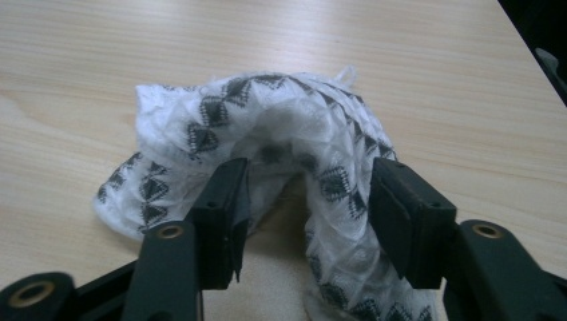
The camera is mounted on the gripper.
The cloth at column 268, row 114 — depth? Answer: 3.6 in.
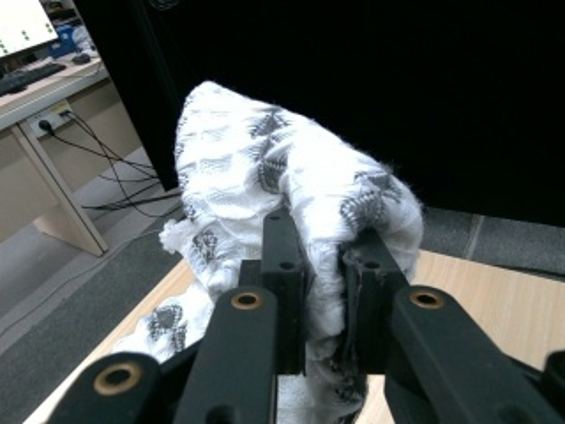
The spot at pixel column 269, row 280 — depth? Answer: 3.1 in.
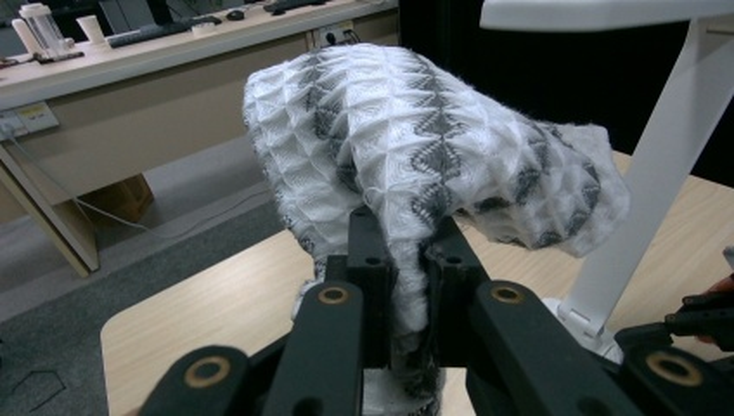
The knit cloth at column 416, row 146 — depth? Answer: 3.6 in.
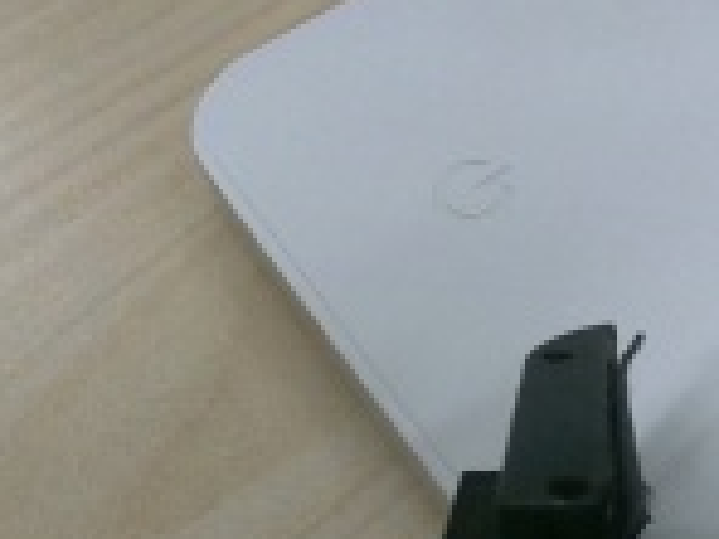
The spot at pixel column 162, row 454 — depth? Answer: 5.6 in.
